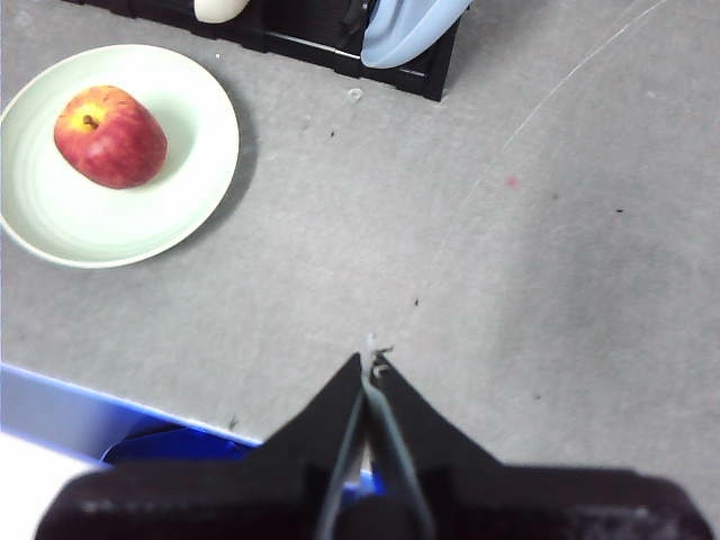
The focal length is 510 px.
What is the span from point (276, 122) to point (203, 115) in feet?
0.210

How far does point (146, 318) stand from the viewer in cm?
38.9

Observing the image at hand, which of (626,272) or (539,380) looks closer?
(539,380)

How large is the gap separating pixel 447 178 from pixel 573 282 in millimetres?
133

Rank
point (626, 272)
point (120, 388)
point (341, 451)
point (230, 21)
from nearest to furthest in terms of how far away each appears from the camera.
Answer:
point (341, 451) < point (120, 388) < point (626, 272) < point (230, 21)

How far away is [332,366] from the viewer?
38.1cm

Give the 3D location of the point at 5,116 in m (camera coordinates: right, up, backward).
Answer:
(-0.295, 0.123, -0.411)

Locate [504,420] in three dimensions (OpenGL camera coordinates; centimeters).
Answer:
(9.9, -11.1, -37.2)

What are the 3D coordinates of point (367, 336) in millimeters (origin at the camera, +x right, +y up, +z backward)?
(-1, -53, -388)

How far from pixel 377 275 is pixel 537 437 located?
0.550 feet

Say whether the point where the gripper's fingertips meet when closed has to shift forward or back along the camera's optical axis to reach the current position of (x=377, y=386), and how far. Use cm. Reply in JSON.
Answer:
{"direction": "back", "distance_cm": 2.5}

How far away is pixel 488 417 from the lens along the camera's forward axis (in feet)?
1.222

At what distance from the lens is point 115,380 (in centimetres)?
37.5

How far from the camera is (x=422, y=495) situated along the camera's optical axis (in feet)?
0.236

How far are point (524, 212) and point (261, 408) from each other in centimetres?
26.1

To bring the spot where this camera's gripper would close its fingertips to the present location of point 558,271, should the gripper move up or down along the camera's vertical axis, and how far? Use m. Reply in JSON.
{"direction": "up", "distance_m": 0.023}

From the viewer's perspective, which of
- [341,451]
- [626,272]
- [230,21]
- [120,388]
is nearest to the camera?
[341,451]

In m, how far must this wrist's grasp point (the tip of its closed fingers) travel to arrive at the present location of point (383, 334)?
0.257

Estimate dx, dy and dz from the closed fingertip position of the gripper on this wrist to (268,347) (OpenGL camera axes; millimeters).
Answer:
(-76, -34, -251)

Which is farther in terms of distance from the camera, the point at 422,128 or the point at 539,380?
the point at 422,128

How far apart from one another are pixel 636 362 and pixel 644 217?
4.79 inches

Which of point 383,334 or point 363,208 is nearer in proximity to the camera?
point 383,334

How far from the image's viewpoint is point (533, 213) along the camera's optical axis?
1.382ft

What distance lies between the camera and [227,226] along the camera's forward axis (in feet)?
1.356

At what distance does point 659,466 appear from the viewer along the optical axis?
365mm

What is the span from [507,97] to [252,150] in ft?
0.756

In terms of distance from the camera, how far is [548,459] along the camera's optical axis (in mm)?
364
